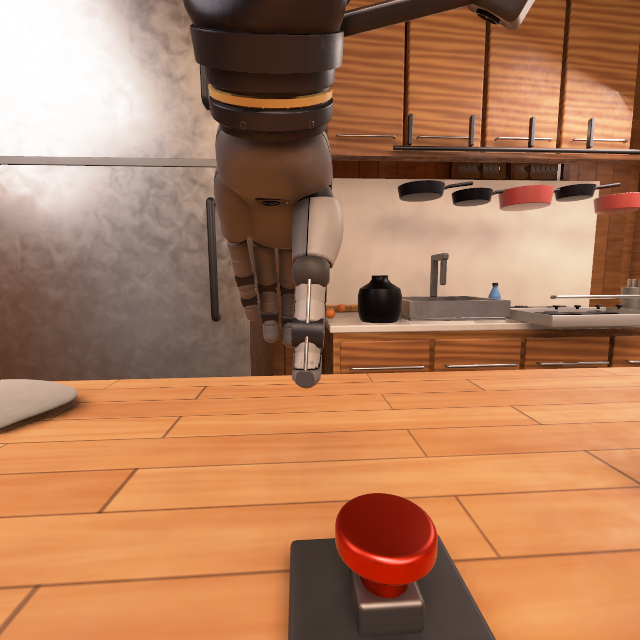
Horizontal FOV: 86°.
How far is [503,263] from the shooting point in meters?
2.52

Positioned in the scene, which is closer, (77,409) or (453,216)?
(77,409)

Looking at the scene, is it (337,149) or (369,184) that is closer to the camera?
(337,149)

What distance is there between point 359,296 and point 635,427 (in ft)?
4.72

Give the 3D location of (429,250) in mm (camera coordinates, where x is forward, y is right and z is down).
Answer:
(2478, 788, -500)

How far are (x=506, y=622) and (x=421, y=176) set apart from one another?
2.72 m

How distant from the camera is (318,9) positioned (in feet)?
0.41

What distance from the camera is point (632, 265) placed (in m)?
2.71

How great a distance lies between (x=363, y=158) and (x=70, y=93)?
4.861 ft

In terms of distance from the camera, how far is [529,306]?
92.60 inches

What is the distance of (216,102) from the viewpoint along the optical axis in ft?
0.51

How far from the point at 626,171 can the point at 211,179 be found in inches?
122.85

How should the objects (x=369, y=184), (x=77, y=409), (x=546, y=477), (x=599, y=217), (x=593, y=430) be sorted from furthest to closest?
(x=599, y=217) → (x=369, y=184) → (x=77, y=409) → (x=593, y=430) → (x=546, y=477)

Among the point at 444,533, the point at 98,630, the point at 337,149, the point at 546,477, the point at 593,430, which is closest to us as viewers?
the point at 98,630

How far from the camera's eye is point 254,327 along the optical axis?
59.67 inches

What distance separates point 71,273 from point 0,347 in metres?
0.40

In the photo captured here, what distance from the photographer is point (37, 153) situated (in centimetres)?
123.9

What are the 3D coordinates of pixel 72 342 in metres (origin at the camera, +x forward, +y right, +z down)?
(1.327, -0.954, 0.087)

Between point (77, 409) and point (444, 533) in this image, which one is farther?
point (77, 409)

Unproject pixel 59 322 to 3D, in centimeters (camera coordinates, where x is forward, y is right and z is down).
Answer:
(131.5, -99.5, 1.0)

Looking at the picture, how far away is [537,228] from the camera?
251.0 cm

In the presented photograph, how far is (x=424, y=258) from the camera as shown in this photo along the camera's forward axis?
97.76 inches

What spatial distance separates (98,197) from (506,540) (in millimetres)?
1523
